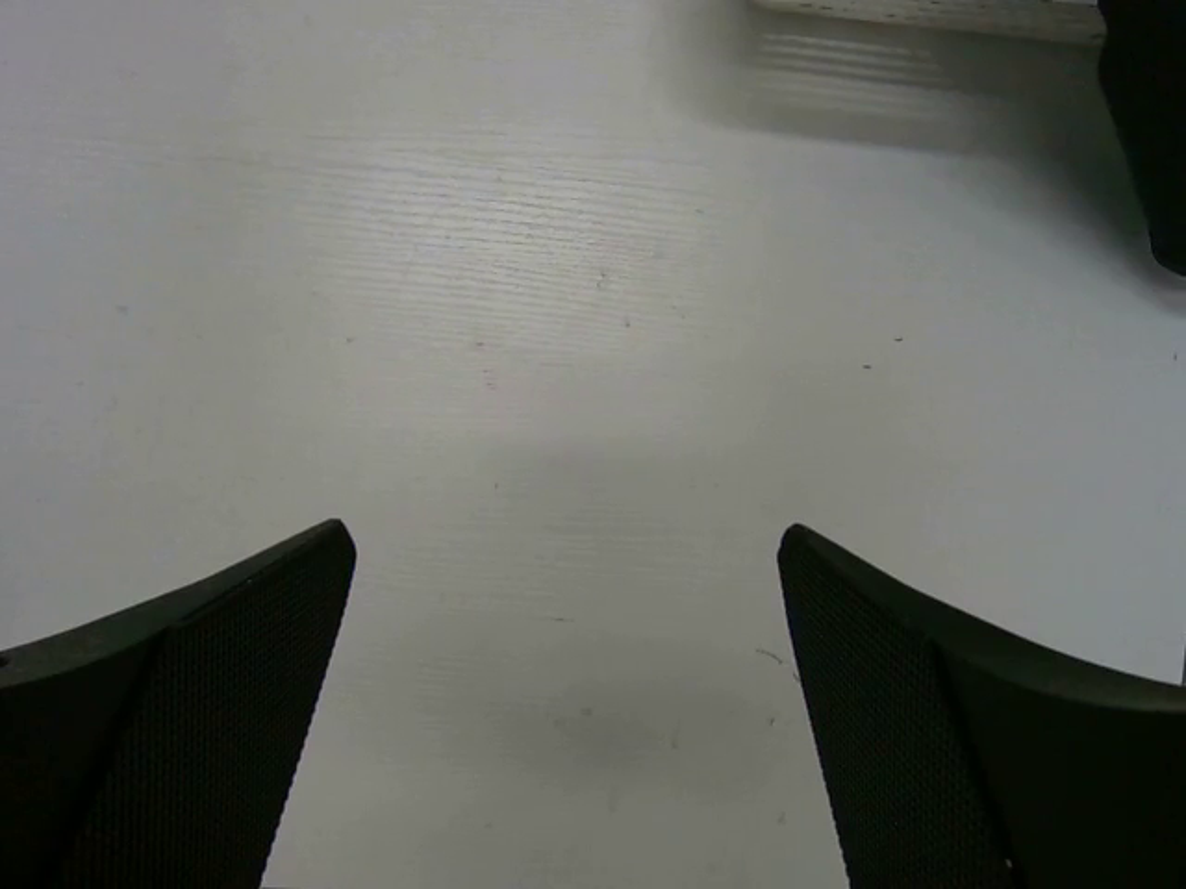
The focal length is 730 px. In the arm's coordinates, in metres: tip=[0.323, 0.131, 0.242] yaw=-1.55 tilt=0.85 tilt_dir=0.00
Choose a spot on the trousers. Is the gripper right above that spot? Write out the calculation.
Trousers: at (1155, 113)
Going straight down, the gripper lands at: (575, 472)
Offset right in the picture ≈ 0.239 m
Offset up in the picture ≈ 0.153 m
Picture right, in the arm's axes = (cos(yaw), sin(yaw)) = (cos(-1.55), sin(-1.55)) = (0.021, -1.000)
Picture up, in the arm's axes = (-sin(yaw), cos(yaw)) = (1.000, 0.021)
Move = offset right × picture right + offset up × picture up = 0.239 × (0.021, -1.000) + 0.153 × (1.000, 0.021) = (0.158, -0.236) m
New position = tip + move = (0.323, 0.131) + (0.158, -0.236) = (0.481, -0.105) m
Length of the move = √(0.158² + (-0.236)²) = 0.284 m
Lined up (within 0.02 m)? 0.284 ≥ 0.02, so no
